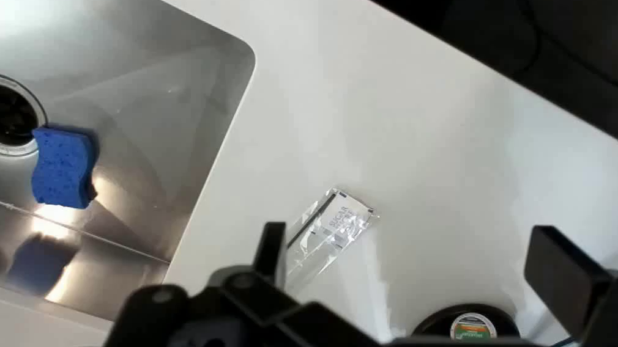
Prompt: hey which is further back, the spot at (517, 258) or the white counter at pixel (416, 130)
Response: the spot at (517, 258)

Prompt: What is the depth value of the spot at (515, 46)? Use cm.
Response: around 121.4 centimetres

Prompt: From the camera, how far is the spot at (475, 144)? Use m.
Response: around 0.444 metres

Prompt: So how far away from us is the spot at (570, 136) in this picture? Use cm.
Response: around 43.8 centimetres

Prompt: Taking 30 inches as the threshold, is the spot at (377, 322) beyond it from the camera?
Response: nope

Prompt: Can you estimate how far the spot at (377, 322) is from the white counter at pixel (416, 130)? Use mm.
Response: around 264 millimetres

